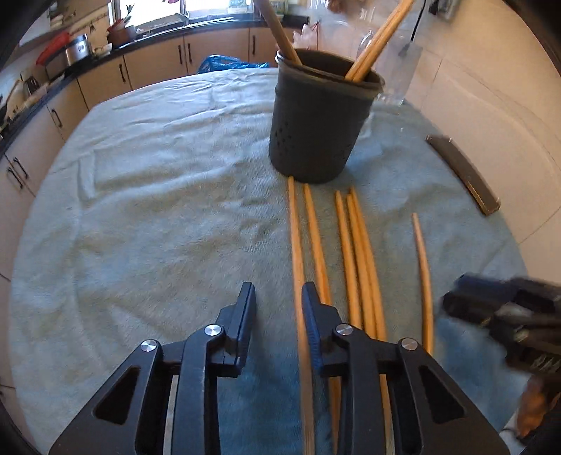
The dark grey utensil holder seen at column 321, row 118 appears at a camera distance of 12.9 cm.
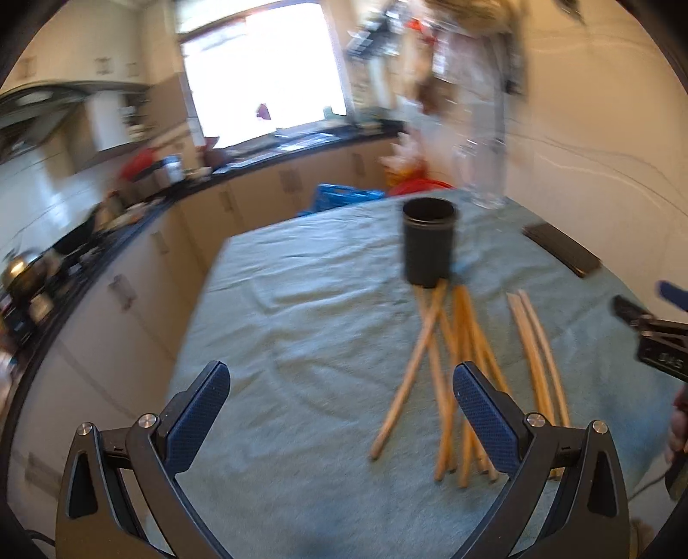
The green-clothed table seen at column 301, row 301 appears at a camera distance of 35.7 cm.
